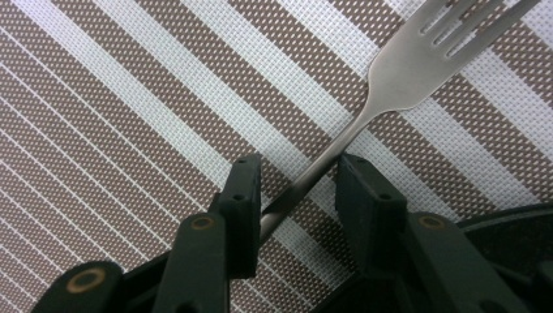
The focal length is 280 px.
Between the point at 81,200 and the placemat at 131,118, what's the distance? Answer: 49 mm.
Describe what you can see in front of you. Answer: A utensil lies diagonally across the view, with its narrow handle between your two black gripper fingers. Beneath it is a woven surface with brown and whitish stripes. Part of a dark object with a curved edge shows at the lower right.
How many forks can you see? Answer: You can see one fork.
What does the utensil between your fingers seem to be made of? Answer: Silvery metal, probably steel
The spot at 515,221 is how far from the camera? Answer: 83 mm.
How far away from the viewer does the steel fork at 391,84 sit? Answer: 102 mm.
